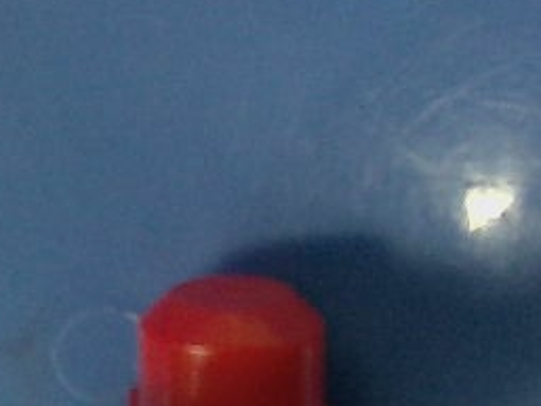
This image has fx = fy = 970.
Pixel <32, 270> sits 0.154 metres from the camera.
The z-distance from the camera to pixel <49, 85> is 0.148 metres.
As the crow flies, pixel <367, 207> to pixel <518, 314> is 0.031 metres.
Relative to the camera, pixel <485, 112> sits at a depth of 0.158 metres.
